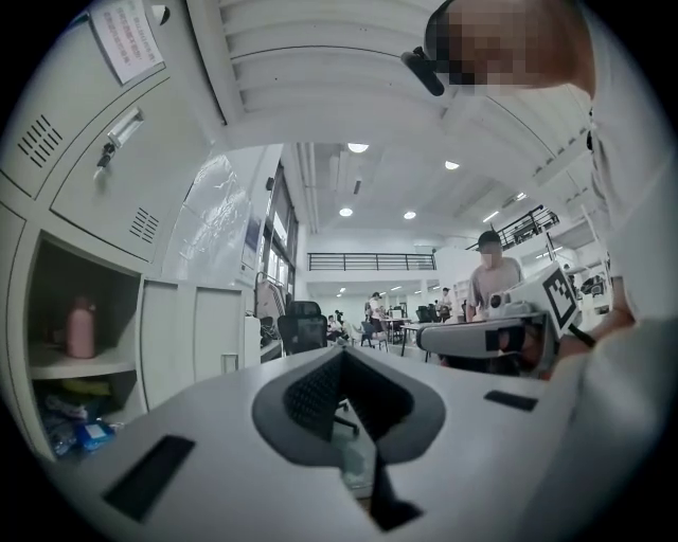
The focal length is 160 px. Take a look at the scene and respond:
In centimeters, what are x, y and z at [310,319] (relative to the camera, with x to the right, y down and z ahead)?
(-29.2, 48.1, 153.3)

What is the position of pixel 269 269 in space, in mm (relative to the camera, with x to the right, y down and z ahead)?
(-1376, -26, 2960)

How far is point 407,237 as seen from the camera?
6380 mm

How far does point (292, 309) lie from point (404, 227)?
20.207 feet

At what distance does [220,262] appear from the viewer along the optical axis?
60.8 centimetres

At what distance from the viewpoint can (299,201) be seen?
4807mm

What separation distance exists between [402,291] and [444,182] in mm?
4035

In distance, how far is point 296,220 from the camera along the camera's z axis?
5.60 m

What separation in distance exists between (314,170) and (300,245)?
266.3 cm

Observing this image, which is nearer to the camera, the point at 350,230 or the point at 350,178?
the point at 350,178

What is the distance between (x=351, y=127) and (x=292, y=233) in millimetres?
4579

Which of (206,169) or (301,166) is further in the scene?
(301,166)

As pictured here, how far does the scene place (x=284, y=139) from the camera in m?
1.04

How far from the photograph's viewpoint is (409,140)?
3.491 feet

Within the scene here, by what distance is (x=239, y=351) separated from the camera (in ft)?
0.95

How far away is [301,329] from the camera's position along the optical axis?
1443mm

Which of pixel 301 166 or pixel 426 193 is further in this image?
pixel 426 193
